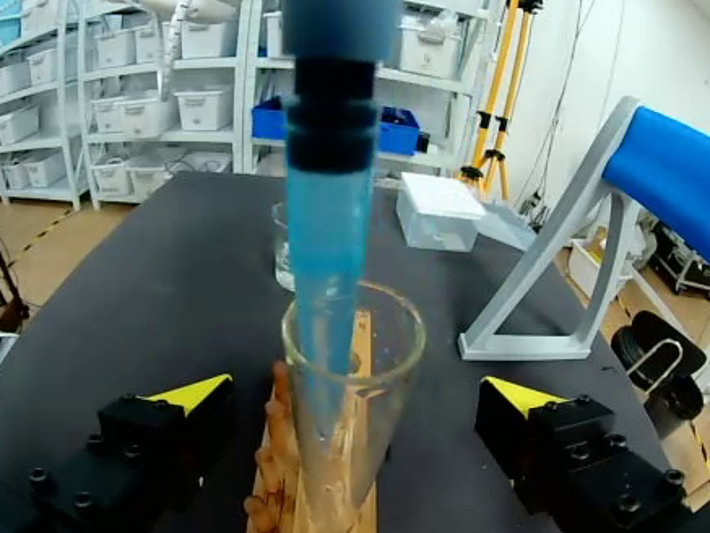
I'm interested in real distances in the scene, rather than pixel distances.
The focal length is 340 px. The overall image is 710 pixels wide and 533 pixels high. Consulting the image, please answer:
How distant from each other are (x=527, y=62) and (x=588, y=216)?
134.4cm

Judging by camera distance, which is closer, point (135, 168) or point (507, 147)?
point (135, 168)

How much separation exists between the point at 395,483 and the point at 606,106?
287.9 centimetres

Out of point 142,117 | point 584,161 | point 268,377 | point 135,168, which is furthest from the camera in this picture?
point 135,168

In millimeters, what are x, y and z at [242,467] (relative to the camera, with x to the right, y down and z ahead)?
(-80, 142, 204)

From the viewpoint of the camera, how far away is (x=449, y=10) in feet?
3.783

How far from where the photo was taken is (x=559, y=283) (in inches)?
17.65

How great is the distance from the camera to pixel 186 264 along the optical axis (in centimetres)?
38.4

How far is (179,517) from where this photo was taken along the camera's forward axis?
0.526 feet

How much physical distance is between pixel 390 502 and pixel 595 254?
2.163 meters

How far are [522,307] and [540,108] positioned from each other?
2.221 metres

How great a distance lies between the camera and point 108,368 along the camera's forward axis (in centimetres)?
24.3

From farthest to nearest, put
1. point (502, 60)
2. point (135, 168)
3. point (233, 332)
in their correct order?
point (135, 168) > point (502, 60) > point (233, 332)

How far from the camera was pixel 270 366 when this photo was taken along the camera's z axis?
0.285 meters

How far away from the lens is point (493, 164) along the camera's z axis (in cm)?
180.0

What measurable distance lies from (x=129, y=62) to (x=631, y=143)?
7.545 feet

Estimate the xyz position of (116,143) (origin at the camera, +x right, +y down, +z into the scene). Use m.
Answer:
(-1.717, -0.870, 1.908)

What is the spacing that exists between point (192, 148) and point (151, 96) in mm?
492

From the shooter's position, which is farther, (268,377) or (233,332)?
(233,332)

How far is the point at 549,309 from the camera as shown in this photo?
1.300 feet

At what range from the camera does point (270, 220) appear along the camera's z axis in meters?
0.496

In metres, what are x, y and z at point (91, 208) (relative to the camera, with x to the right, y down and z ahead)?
(-1.874, -0.401, 1.887)

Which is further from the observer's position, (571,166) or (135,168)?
(571,166)
